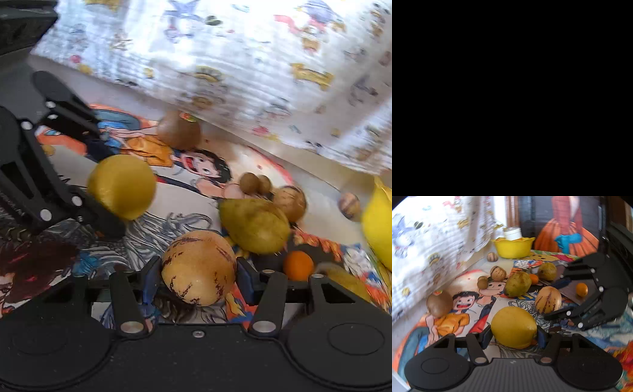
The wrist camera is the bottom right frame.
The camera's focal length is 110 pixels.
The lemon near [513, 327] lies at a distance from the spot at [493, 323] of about 3 centimetres.
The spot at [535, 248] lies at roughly 83 centimetres from the camera.
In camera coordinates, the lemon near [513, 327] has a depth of 12 centimetres.
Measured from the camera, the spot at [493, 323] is 13 centimetres away.
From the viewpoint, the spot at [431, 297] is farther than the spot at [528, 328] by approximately 5 centimetres.
